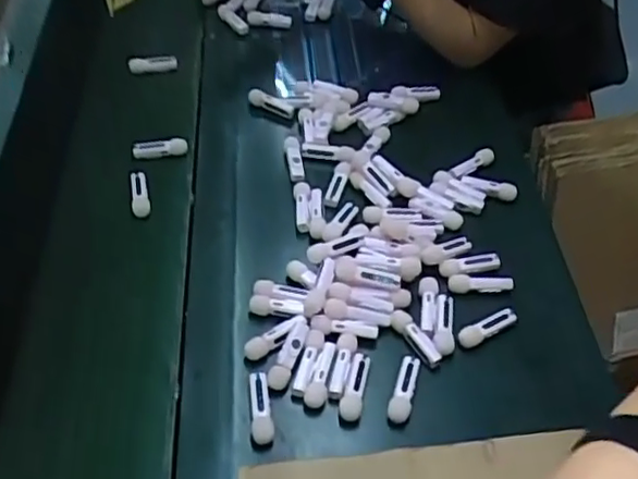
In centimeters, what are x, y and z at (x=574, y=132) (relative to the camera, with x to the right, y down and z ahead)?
(34.4, -14.5, 91.6)

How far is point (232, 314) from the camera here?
67.8 cm

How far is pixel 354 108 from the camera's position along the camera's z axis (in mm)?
883

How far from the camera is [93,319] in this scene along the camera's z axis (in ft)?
2.272

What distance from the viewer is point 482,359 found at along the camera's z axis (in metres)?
0.653

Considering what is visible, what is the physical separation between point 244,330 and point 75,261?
213 mm

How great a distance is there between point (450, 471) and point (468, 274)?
235mm

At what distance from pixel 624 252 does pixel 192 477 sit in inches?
27.75

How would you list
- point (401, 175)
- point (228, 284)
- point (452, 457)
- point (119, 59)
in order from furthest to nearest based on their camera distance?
1. point (119, 59)
2. point (401, 175)
3. point (228, 284)
4. point (452, 457)

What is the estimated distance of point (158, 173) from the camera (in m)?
0.822

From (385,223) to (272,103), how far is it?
0.251 m

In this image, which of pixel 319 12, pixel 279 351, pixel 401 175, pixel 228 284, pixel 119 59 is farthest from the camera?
pixel 319 12

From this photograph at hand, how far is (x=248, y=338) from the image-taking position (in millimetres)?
655

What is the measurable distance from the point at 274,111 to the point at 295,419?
0.428 meters

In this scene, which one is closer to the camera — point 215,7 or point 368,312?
point 368,312

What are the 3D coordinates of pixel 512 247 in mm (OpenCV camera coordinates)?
(210, 9, 738)

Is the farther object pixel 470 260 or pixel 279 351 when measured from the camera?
pixel 470 260

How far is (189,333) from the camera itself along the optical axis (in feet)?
2.191

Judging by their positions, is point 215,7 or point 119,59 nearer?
point 119,59

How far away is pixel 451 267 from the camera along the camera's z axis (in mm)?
718

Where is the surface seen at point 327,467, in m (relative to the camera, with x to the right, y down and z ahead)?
(0.006, 0.179, 0.532)

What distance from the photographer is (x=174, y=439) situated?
0.616 metres

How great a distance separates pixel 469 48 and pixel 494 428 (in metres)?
0.532
